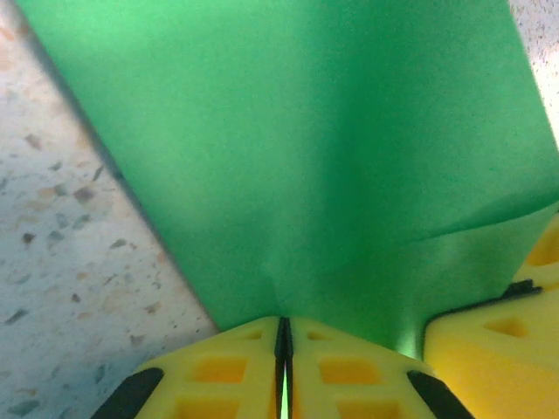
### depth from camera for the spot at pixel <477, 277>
~2.7in

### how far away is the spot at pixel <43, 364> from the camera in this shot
~2.5in

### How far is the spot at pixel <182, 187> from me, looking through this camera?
~2.9in

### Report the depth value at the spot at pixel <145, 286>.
~2.9in

